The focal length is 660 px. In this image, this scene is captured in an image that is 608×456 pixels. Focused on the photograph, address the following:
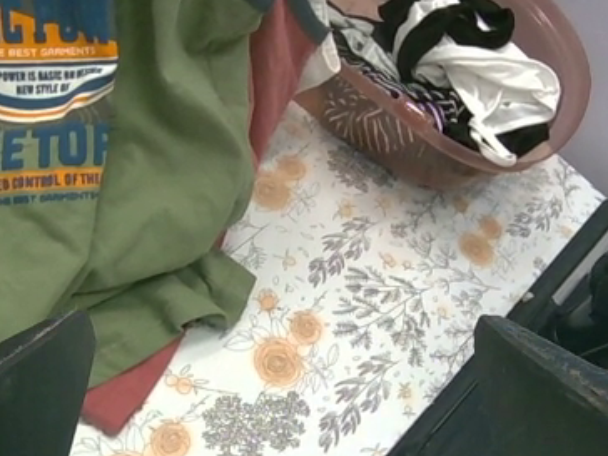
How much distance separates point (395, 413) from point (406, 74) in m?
0.346

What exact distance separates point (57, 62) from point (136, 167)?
0.087 meters

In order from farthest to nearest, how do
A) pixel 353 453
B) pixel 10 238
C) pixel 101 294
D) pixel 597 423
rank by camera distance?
pixel 353 453 > pixel 101 294 > pixel 10 238 > pixel 597 423

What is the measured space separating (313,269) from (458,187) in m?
0.221

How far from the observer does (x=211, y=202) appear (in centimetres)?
47.7

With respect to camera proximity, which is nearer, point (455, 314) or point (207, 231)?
point (207, 231)

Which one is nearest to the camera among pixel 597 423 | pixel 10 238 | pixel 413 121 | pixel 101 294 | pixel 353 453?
pixel 597 423

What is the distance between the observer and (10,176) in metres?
0.413

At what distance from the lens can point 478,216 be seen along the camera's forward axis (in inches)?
27.39

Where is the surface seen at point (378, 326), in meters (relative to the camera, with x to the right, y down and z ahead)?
(0.064, 0.085, 0.566)

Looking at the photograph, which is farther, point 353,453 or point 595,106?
point 595,106

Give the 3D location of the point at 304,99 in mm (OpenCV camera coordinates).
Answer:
(1, -128, 659)

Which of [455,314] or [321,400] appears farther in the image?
[455,314]

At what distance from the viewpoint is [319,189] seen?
0.635m

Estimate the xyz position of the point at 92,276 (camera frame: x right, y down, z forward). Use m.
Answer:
(-0.142, 0.033, 0.435)

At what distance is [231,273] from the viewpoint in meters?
0.527

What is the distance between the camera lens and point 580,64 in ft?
2.364

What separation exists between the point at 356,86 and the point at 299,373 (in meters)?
0.258

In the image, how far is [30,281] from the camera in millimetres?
400

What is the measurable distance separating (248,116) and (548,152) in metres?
0.285

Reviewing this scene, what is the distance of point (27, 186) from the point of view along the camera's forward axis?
1.348 ft

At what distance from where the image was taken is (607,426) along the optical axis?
0.089 m

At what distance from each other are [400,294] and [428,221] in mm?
103
